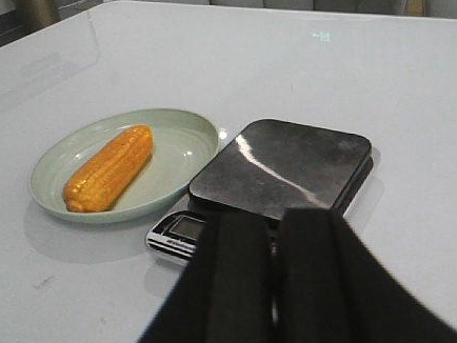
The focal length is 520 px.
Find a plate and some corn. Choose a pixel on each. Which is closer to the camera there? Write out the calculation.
Plate: at (185, 137), depth ≈ 60.1 cm
Corn: at (101, 179), depth ≈ 49.0 cm
Depths: 49.0 < 60.1
Closer: corn
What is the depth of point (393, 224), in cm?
44.8
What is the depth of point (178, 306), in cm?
8.2
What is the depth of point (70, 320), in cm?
39.9
